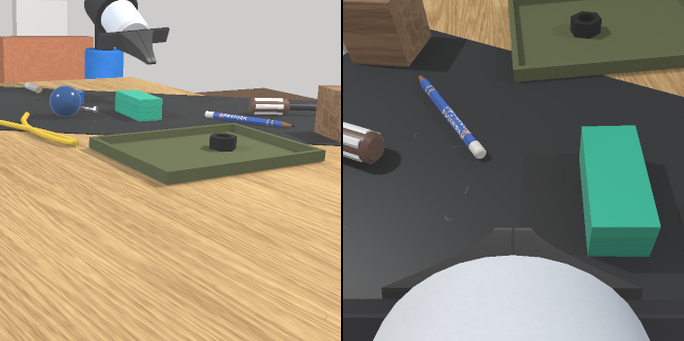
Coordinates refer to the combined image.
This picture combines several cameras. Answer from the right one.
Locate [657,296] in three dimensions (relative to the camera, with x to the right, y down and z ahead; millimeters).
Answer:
(71, 62, 176)

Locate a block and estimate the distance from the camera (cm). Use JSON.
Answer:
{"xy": [616, 193], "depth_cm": 18.7}

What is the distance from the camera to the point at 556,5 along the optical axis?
40.2cm

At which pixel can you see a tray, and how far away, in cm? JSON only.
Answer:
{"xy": [620, 34], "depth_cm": 34.9}

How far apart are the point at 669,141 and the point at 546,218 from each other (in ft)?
0.35

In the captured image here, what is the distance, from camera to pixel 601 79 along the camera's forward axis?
306 mm

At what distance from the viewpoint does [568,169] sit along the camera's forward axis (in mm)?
238

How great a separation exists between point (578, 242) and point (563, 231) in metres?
0.01

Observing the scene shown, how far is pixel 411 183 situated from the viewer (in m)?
0.24

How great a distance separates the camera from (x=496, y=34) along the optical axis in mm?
376

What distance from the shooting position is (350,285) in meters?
0.19

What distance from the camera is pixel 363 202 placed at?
9.18 inches

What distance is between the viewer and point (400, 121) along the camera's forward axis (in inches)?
11.32

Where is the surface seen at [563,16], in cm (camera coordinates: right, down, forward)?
(5.2, -16.0, 38.4)

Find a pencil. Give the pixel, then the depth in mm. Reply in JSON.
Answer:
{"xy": [453, 119], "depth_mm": 271}
